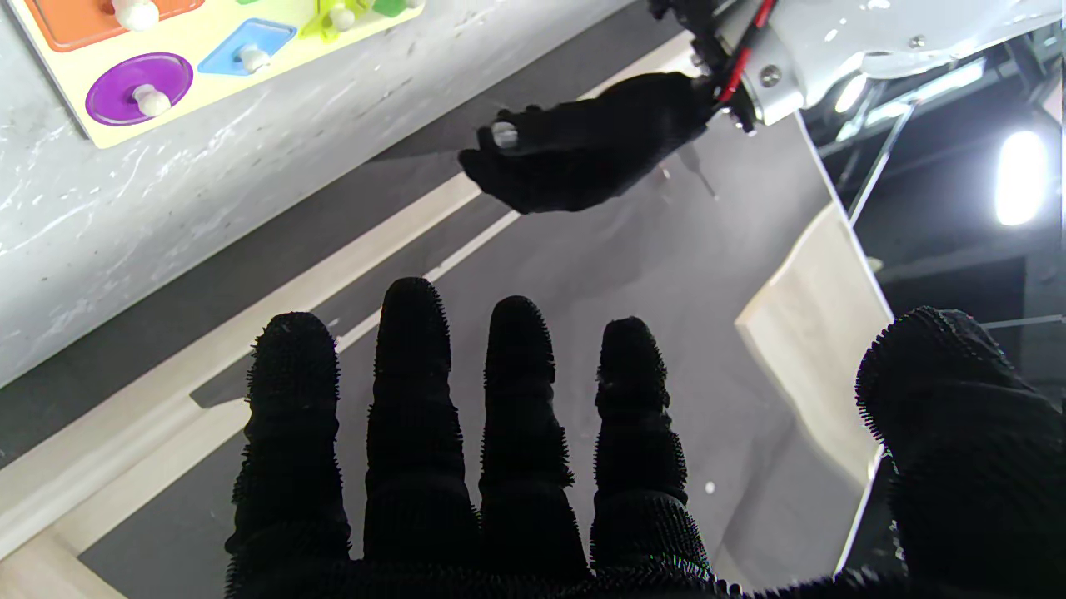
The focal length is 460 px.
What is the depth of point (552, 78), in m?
0.732
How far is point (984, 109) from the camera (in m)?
3.673
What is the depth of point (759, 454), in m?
0.911
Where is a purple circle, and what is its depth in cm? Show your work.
Pixel: (161, 69)
Edge pixels: (91, 116), (186, 60)
Apparent span = sqrt((186 - 91)**2 + (116 - 60)**2) = 110 px
Physical span ~ 4.9 cm
Distance = focal length * physical span / apparent span = 460 * 4.9 / 110 = 20.5 cm
